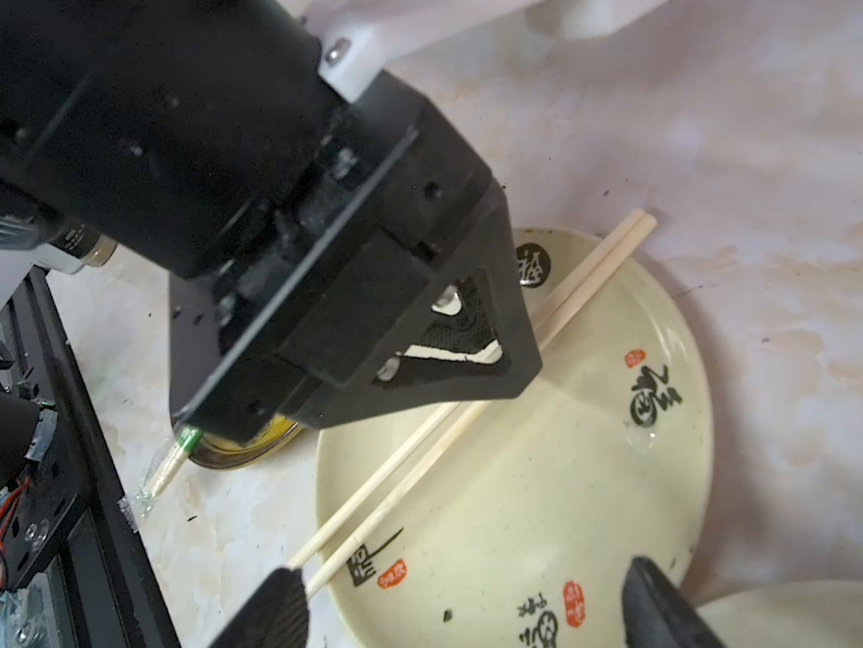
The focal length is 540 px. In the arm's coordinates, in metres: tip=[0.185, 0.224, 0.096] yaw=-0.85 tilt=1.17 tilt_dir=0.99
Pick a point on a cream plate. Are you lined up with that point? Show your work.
Cream plate: at (477, 592)
Going straight down, the gripper lands at: (602, 634)
Error right in the picture ≈ -0.043 m
Error up in the picture ≈ 0.014 m
Picture right, in the arm's axes = (cos(yaw), sin(yaw)) = (cos(-0.85), sin(-0.85)) = (0.660, -0.751)
Picture up, in the arm's axes = (-sin(yaw), cos(yaw)) = (0.751, 0.660)
Move = error right * picture right + error up * picture up = -0.043 * (0.660, -0.751) + 0.014 * (0.751, 0.660) = (-0.018, 0.042) m
Goal = tip + move = (0.185, 0.224) + (-0.018, 0.042) = (0.167, 0.266) m
Distance to move = sqrt((-0.018)^2 + 0.042^2) = 0.046 m
Lined up (within 0.02 m)? 0.046 >= 0.02, so no
